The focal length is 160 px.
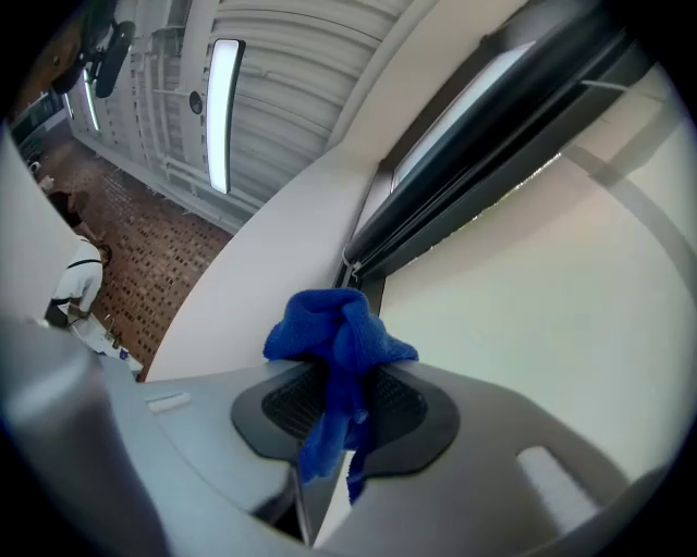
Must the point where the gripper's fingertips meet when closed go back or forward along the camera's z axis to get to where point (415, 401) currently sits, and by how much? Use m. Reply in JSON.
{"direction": "back", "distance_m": 0.051}

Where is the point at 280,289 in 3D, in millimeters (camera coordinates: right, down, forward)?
(-154, 35, 352)

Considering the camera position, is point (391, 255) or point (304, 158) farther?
point (304, 158)

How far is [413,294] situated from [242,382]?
10.40 inches

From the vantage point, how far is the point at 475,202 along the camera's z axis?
18.1cm

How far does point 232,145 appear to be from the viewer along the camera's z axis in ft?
3.832

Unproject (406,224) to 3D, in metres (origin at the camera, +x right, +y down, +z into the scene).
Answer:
(0.087, -0.075, 0.233)

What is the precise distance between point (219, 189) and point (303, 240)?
55.22 inches

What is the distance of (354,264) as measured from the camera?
34.7cm

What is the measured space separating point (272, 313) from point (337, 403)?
0.275 metres

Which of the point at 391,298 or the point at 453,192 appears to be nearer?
the point at 453,192

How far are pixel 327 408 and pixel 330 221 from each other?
499mm

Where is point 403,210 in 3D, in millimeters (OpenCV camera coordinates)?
(82, -97, 232)

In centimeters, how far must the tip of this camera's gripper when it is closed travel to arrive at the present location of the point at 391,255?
19.5

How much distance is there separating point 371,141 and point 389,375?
117.3 centimetres

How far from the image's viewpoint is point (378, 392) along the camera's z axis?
0.083 m

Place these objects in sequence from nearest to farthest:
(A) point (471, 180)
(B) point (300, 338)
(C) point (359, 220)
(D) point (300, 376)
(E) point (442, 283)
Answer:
(D) point (300, 376), (B) point (300, 338), (A) point (471, 180), (E) point (442, 283), (C) point (359, 220)

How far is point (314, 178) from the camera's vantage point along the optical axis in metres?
0.579

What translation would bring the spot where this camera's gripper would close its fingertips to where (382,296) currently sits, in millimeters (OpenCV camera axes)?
(81, -5, 247)

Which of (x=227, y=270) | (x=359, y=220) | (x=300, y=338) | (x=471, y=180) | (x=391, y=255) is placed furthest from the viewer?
(x=359, y=220)

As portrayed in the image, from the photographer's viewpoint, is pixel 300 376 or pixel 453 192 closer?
pixel 300 376

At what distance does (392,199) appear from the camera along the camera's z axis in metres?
0.243

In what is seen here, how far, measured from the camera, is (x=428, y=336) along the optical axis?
19.7 cm

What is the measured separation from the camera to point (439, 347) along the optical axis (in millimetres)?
174

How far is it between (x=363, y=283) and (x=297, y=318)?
0.815 feet

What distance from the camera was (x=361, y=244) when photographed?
324mm

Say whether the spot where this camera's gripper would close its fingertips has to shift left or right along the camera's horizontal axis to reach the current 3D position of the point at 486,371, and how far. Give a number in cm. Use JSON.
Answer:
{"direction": "right", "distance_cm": 13.4}
